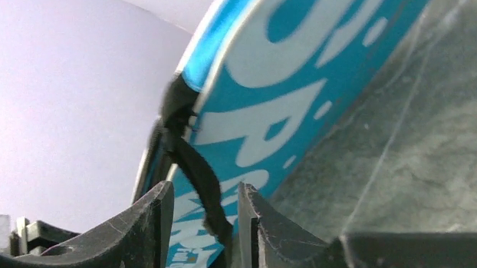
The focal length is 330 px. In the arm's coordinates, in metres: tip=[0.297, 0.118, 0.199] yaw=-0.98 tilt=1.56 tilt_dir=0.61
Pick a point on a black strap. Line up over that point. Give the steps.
Black strap: at (198, 177)
Spot straight below the gripper: (462, 261)
Gap right in the picture ≈ -0.024 m
Gap up in the picture ≈ 0.023 m
Picture right, in the arm's axes = (cos(yaw), sin(yaw)) = (cos(-0.98), sin(-0.98)) = (0.557, -0.830)
Picture up, in the arm's axes = (-sin(yaw), cos(yaw)) = (0.830, 0.557)
Move = gap right × picture right + gap up × picture up = -0.024 × (0.557, -0.830) + 0.023 × (0.830, 0.557) = (0.006, 0.033) m
Goal = tip + move = (0.297, 0.118) + (0.006, 0.033) = (0.303, 0.151) m
Length of the move = √(0.006² + 0.033²) = 0.034 m
Lined up before moving (within 0.02 m)? 0.034 ≥ 0.02, so no
